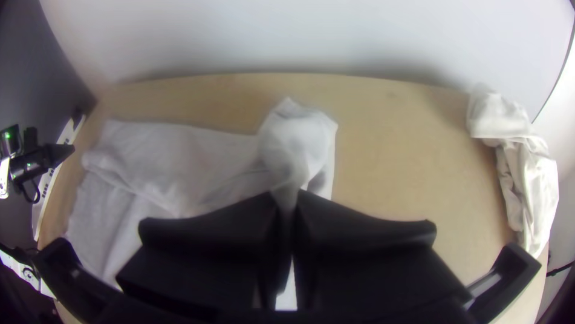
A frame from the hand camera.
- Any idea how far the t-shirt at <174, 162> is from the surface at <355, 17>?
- 40.9 centimeters
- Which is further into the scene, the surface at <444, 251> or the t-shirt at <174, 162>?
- the t-shirt at <174, 162>
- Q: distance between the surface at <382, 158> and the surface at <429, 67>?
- 31.1 centimeters
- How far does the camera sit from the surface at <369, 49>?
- 36.8 centimeters
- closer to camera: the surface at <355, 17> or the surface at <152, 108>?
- the surface at <355, 17>
